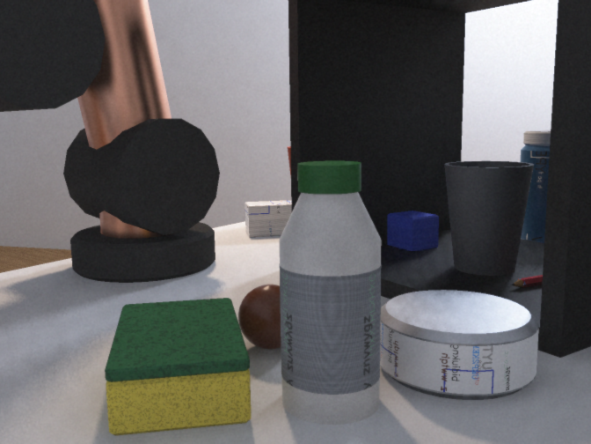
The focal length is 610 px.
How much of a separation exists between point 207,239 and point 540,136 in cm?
36.1

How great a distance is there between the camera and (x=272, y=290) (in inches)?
14.58

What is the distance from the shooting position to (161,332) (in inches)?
12.48

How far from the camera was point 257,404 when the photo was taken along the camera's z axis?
306mm

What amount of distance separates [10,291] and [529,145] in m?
0.534

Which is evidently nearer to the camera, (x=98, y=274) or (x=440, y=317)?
(x=440, y=317)

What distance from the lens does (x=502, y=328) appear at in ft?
1.023

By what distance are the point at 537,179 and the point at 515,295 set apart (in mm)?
255

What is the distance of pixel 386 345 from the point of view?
33.1 centimetres

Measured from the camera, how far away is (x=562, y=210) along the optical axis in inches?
13.86

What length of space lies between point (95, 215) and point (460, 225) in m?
0.344

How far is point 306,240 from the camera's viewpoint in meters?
0.276

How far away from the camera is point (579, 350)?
373mm

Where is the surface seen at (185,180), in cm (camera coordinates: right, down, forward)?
(-10.1, -3.8, 55.6)

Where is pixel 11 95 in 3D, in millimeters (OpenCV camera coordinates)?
(-193, -86, 410)

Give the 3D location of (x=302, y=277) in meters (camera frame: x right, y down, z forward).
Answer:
(0.003, 0.025, 0.279)

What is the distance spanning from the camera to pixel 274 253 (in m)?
0.647

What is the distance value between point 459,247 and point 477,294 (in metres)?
0.136

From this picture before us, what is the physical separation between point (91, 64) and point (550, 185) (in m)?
0.325
